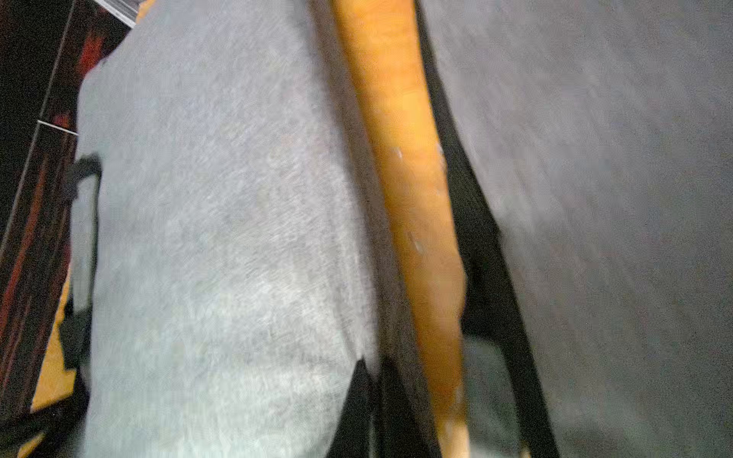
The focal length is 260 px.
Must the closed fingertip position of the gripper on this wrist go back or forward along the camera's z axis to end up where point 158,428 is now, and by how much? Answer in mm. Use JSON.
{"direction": "forward", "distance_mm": 21}

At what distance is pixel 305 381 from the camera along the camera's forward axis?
0.315 feet

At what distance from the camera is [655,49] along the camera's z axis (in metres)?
0.070

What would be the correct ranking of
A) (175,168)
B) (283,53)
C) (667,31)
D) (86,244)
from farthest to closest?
(86,244)
(175,168)
(283,53)
(667,31)

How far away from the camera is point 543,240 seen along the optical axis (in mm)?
78

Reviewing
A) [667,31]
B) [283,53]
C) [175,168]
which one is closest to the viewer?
[667,31]

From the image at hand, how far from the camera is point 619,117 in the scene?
0.072m

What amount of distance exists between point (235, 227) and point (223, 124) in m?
0.050

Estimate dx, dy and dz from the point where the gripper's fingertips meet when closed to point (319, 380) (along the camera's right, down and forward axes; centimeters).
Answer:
(-1.8, 0.2, 0.0)

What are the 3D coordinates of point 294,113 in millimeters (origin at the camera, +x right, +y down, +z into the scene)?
(-29, -44, 105)

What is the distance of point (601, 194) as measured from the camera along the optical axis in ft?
0.237

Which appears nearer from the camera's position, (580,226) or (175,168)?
(580,226)

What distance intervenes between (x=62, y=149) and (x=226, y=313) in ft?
1.565

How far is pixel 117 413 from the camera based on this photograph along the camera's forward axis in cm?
13.4

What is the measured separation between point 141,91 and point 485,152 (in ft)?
0.724

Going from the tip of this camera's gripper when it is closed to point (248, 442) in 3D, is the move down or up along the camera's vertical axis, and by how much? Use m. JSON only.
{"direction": "down", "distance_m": 0.025}

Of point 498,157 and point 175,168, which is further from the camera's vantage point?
point 175,168

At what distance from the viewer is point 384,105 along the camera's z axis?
0.408 feet

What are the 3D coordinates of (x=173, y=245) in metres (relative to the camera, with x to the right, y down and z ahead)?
(-0.096, 0.008, 0.128)

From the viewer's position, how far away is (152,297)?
0.434ft

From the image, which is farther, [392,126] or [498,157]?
[392,126]

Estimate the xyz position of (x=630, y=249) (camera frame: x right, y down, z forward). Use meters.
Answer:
(0.072, 0.005, 0.069)

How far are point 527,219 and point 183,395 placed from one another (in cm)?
15.2

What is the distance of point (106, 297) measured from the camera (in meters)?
0.162

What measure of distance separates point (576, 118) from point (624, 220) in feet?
0.099

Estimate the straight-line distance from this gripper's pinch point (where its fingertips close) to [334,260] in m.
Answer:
0.041

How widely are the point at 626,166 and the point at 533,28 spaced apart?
0.160 ft
